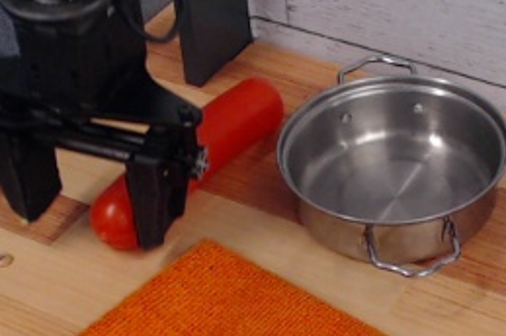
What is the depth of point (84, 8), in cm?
41.9
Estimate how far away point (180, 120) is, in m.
0.450
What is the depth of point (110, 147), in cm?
46.9
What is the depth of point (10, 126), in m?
0.471
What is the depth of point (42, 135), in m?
0.475
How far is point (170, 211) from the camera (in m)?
0.500
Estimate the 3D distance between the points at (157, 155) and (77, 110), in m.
0.034
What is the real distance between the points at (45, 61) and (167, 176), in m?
0.062
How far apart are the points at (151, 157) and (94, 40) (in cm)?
4.8
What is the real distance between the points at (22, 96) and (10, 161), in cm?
3.3
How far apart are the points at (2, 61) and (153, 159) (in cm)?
7.7
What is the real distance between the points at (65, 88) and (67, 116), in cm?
1.1
